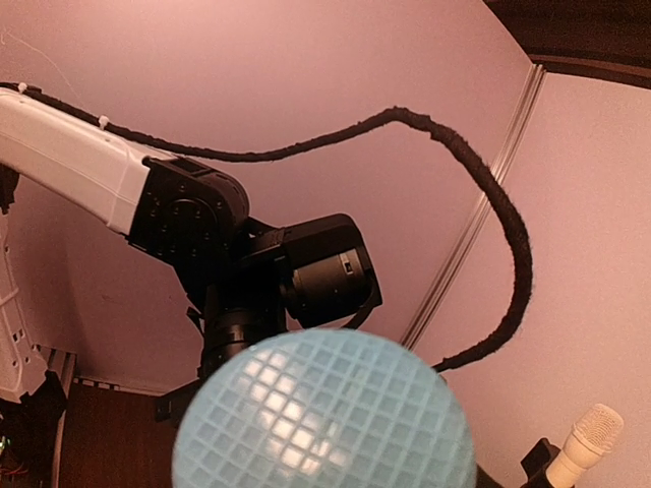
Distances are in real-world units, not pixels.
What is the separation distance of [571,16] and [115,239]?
8.974 feet

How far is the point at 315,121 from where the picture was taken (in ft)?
1.716

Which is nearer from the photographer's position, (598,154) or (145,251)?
(145,251)

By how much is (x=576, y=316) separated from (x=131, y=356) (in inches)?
32.59

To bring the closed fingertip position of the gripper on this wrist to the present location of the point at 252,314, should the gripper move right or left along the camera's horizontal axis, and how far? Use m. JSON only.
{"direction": "left", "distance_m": 0.050}

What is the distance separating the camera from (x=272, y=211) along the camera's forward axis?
1.811ft

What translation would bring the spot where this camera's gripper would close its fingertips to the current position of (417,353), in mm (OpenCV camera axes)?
(215, 223, 720)

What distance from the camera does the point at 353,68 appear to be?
1.678 ft

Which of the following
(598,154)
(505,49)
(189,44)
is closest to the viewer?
(189,44)

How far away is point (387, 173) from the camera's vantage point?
0.620m

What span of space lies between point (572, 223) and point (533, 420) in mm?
396

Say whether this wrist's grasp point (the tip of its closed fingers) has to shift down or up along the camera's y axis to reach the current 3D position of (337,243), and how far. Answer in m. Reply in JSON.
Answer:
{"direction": "up", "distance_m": 0.053}

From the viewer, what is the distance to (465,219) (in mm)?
763

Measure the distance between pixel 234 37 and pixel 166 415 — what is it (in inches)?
18.39

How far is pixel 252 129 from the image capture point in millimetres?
487

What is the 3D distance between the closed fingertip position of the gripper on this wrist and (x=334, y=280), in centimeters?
12.7

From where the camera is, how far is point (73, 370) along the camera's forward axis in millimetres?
460

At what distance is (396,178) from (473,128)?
222mm

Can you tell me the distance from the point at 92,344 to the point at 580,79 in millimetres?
1143

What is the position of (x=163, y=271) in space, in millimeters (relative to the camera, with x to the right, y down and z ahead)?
(-271, 49, 514)

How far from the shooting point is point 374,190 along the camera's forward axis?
62.3 cm

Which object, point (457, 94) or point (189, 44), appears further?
point (457, 94)

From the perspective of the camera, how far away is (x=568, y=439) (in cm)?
23.1

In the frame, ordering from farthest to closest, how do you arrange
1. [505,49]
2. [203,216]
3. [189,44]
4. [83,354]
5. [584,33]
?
1. [584,33]
2. [505,49]
3. [83,354]
4. [189,44]
5. [203,216]

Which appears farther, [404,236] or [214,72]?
[404,236]

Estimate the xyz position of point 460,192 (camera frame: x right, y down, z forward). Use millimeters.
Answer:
(287, -108, 723)

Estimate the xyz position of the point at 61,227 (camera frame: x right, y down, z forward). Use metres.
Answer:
(-0.404, -0.022, 0.410)
